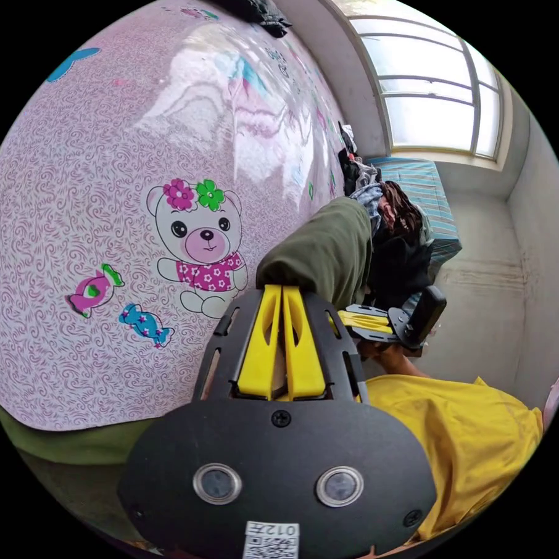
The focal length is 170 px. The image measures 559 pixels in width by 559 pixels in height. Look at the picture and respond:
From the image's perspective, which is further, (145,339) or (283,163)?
(283,163)

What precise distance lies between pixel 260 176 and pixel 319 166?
37.4 cm

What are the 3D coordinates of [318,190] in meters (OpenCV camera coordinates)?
(0.119, -0.270, 0.481)

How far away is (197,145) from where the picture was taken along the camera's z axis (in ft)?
0.51

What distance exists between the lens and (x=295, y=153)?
0.36 meters

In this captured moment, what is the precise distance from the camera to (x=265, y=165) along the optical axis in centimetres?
26.6

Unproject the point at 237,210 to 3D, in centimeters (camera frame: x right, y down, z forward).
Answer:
(-5.5, -9.2, 21.6)

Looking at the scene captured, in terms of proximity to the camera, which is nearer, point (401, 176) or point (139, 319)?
point (139, 319)

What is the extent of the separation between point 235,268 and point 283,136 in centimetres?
32.9

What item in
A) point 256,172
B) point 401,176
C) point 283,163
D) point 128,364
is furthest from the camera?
point 401,176

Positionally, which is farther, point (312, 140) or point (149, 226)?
point (312, 140)

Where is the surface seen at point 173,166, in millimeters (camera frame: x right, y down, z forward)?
(-106, -116, 136)

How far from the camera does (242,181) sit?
22.2 cm

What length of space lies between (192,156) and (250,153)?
11.1cm

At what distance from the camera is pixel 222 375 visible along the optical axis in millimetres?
63

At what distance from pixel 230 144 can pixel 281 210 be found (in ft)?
0.48

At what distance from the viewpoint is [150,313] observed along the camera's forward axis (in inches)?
4.98

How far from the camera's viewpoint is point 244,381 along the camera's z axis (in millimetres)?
62

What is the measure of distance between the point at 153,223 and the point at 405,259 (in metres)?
1.18

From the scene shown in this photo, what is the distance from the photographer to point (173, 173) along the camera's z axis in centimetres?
13.7

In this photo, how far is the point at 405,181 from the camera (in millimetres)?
1653

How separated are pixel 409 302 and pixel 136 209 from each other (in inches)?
77.77

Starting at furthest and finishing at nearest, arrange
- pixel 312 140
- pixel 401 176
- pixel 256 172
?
pixel 401 176 → pixel 312 140 → pixel 256 172
